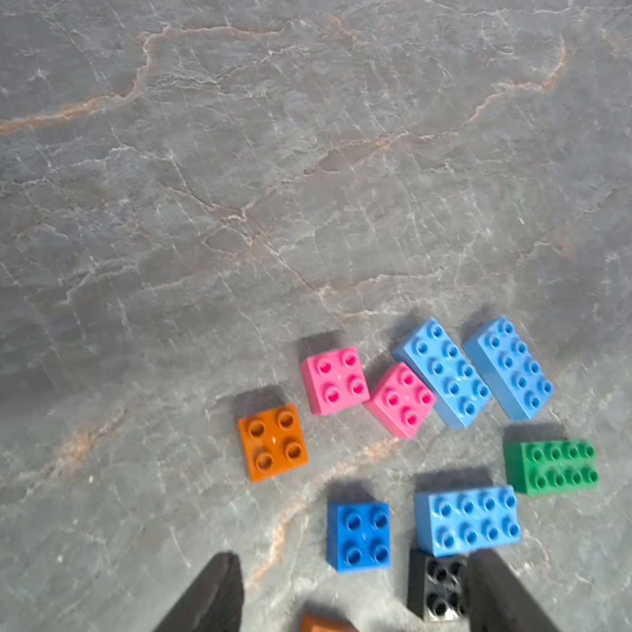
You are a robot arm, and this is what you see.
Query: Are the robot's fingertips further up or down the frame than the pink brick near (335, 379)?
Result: down
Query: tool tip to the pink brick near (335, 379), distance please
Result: 15.4 cm
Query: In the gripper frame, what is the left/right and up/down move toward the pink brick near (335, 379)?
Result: left 0.6 cm; down 4.4 cm
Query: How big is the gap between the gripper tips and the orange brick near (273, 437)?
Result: 13.8 cm
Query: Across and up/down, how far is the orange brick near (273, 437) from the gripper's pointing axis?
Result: left 4.0 cm; down 6.0 cm
